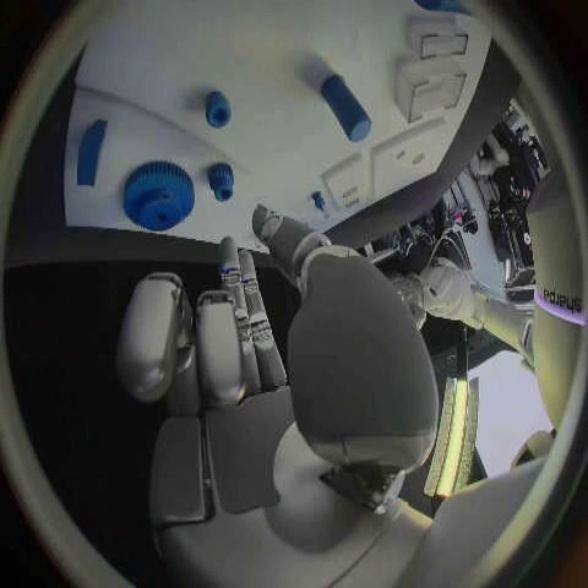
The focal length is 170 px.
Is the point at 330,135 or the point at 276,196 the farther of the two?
the point at 276,196

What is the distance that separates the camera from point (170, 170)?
0.089 metres

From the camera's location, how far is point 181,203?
0.111 metres

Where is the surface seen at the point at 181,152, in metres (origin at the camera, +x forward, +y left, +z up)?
(0.086, 0.077, 0.081)

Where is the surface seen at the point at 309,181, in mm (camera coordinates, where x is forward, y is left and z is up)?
(180, -24, 107)

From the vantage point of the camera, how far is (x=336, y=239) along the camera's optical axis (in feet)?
1.397

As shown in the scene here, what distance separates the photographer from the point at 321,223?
0.305 meters

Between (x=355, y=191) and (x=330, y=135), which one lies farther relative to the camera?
(x=355, y=191)

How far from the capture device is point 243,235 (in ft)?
0.773

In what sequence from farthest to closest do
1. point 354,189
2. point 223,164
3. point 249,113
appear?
point 354,189
point 223,164
point 249,113

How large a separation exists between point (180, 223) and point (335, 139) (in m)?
0.172

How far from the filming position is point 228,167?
0.374ft

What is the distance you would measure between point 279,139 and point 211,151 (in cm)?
5.4

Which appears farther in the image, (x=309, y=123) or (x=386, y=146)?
(x=386, y=146)

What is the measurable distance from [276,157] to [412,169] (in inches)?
9.22

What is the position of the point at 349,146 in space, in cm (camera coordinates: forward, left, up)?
(13.9, -6.3, 12.3)

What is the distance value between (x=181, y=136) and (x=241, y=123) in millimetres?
41

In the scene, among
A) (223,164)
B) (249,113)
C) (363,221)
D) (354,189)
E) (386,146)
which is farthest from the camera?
(363,221)

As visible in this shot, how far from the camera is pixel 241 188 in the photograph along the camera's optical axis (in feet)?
0.490

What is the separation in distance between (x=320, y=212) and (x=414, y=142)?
16.8 cm

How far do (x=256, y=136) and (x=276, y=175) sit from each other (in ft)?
0.174

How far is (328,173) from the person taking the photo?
0.171 meters

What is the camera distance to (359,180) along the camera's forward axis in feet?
0.639
